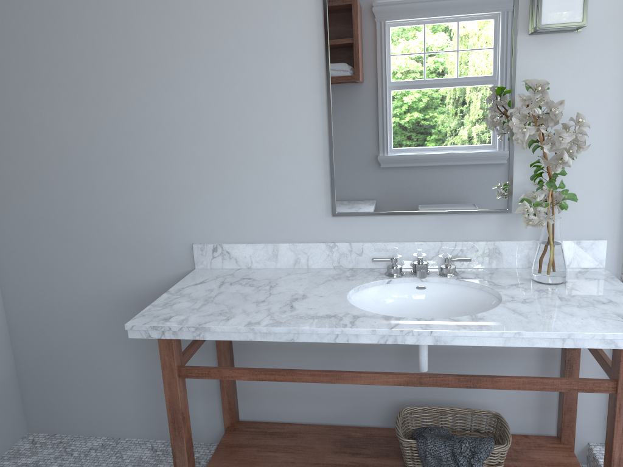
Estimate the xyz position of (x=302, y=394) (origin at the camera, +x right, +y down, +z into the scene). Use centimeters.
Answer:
(-4, 73, 243)

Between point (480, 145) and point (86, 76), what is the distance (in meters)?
1.62

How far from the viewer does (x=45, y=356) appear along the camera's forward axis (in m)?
2.62

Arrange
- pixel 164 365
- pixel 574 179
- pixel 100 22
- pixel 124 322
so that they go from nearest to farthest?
pixel 164 365, pixel 574 179, pixel 100 22, pixel 124 322

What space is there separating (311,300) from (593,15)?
1.41m

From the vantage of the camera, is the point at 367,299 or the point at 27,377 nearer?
the point at 367,299

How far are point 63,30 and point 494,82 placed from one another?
1732mm

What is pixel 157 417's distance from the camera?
259 centimetres

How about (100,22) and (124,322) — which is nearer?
(100,22)

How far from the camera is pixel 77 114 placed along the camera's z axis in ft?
7.54

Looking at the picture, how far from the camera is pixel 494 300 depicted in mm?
1885

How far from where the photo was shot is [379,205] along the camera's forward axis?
84.5 inches

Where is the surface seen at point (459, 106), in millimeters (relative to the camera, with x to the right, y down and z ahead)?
(552, -473, 2010)

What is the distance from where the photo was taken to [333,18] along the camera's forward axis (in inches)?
79.2

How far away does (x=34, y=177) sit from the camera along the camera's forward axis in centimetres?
240

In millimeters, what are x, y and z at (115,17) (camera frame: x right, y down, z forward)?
(-791, -870, 2176)

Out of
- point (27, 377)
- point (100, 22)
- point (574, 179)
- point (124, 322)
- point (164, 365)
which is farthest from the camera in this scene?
point (27, 377)

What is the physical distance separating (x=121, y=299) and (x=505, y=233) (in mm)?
1696

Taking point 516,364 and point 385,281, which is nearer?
point 385,281

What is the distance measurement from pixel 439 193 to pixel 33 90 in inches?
69.2

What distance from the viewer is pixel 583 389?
160 centimetres

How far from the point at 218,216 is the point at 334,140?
0.60 m

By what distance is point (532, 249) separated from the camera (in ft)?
6.86
